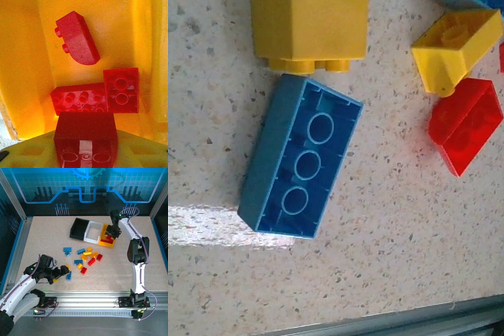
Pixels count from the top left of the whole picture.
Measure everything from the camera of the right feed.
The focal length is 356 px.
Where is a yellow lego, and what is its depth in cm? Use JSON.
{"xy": [309, 25], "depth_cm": 11.6}
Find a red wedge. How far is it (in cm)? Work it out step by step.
Position in the image: (467, 124)
Edges: (439, 151), (492, 82)
Size in pixels = √((492 - 439)² + (151 - 82)²) = 87 px
True size ≈ 5.0 cm
Distance from the camera = focal length × true size / size in pixels = 356 × 5.0 / 87 = 20.5 cm
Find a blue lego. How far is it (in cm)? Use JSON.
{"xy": [301, 156], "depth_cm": 15.2}
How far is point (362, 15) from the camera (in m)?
0.126
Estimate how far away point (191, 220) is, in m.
0.151
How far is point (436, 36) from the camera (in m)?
0.182
